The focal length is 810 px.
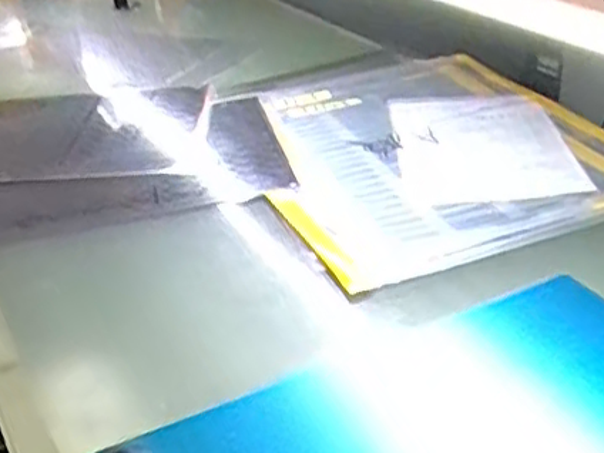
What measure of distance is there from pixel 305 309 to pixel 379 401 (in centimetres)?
15.3

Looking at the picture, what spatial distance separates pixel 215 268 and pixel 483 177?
0.355 metres

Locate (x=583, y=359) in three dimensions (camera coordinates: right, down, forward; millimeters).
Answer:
(246, 117, 701)

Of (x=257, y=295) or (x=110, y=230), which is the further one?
(x=110, y=230)

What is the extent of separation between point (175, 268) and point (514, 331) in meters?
0.348

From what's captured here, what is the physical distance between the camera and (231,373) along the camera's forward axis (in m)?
0.746

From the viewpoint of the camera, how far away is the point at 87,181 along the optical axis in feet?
3.445

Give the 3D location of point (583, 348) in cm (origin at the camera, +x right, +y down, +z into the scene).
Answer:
(25.0, 10.8, 71.3)

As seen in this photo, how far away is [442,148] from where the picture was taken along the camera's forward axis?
1.074 meters

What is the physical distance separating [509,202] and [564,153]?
0.539ft

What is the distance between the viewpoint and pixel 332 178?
994 millimetres

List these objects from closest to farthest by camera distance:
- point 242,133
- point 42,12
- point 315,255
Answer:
point 315,255, point 242,133, point 42,12

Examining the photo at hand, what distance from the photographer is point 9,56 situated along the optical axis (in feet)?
6.042

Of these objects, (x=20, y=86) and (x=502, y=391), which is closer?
(x=502, y=391)

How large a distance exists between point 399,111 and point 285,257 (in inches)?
16.77

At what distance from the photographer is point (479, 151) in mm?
1047

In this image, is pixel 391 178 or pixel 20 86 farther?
pixel 20 86

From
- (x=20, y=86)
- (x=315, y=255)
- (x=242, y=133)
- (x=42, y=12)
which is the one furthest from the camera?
(x=42, y=12)

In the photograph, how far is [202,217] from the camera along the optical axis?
37.71 inches

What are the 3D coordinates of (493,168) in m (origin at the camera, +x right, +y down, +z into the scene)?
(0.237, -0.072, 0.997)

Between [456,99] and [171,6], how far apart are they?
130.3 centimetres

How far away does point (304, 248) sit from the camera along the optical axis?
0.866 meters

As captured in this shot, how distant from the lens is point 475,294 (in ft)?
2.574
